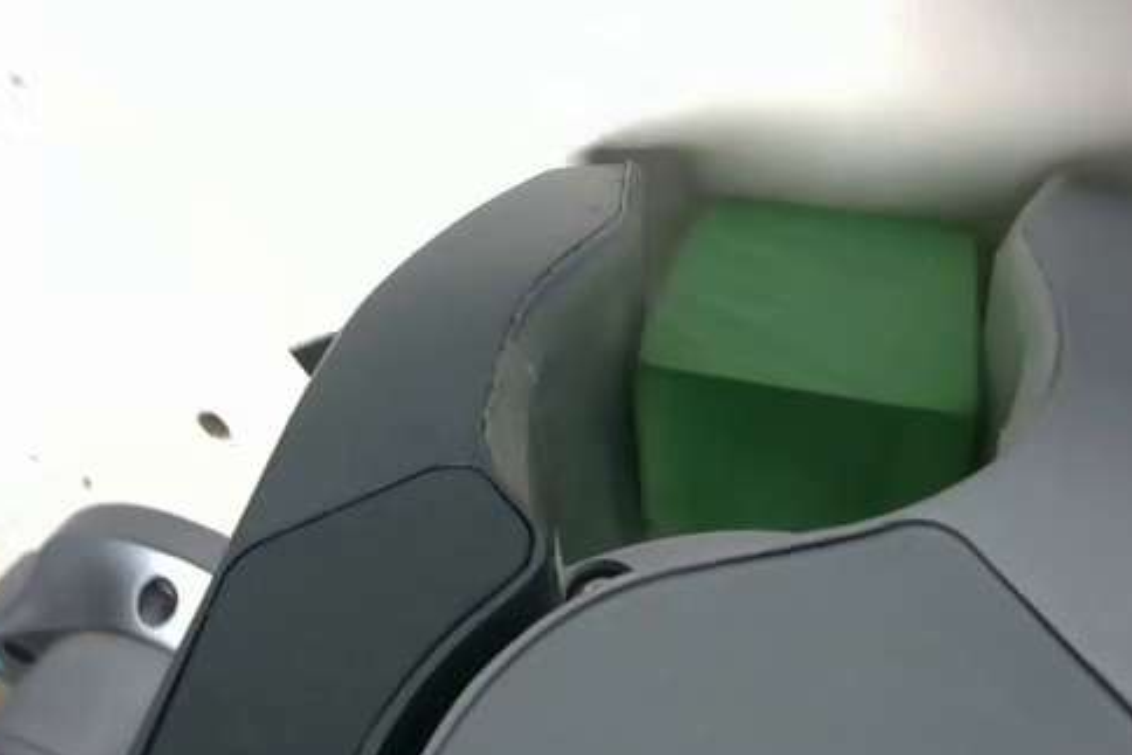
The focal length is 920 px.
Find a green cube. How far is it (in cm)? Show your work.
Position in the image: (815, 361)
Edges: (638, 371), (980, 359)
Apparent span = √((980 - 638)² + (371 - 359)²) = 342 px
Physical span ≈ 3.9 cm
Distance from the camera = focal length · physical span / apparent span = 920 · 3.9 / 342 = 10.5 cm
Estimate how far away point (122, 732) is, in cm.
22.2
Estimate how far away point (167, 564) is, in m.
0.24
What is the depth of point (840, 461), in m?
0.11
